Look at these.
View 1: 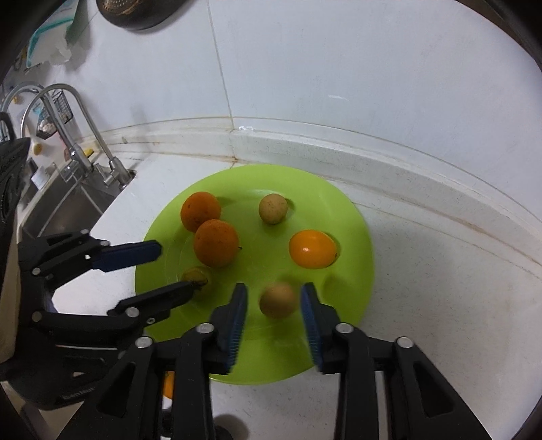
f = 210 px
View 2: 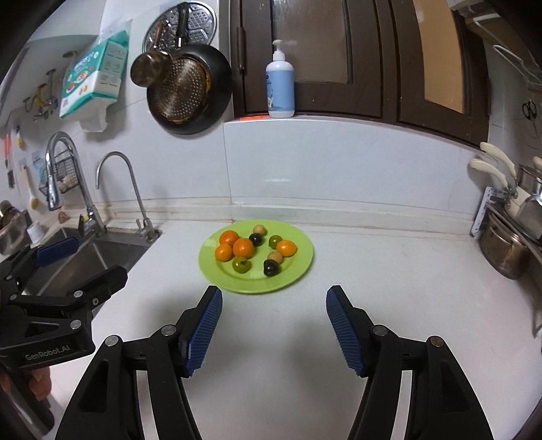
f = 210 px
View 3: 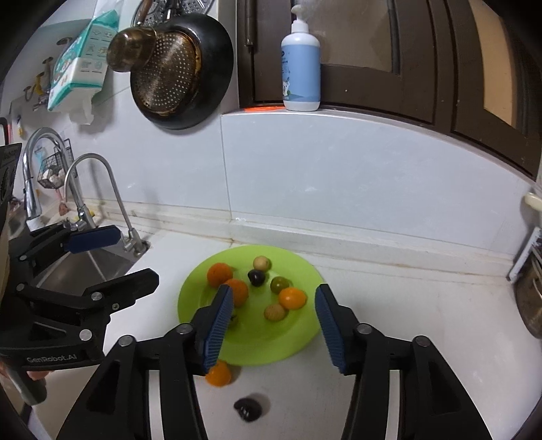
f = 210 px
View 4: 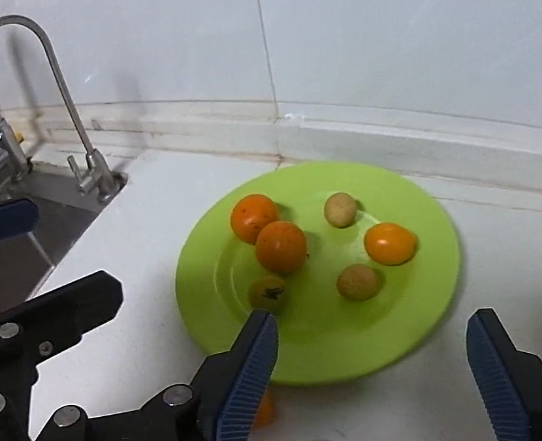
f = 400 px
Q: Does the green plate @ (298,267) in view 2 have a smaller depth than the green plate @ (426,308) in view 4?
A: No.
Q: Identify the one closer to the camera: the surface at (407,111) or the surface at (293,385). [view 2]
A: The surface at (293,385).
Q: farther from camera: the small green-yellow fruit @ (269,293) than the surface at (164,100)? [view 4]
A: No.
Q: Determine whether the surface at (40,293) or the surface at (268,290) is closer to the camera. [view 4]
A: The surface at (268,290).
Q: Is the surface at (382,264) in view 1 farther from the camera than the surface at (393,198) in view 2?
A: No.
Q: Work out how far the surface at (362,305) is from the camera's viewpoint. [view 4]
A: 0.269 m.
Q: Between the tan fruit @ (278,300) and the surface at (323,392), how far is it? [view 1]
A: 0.081 m.
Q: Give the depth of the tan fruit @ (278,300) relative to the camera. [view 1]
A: 0.127 m.
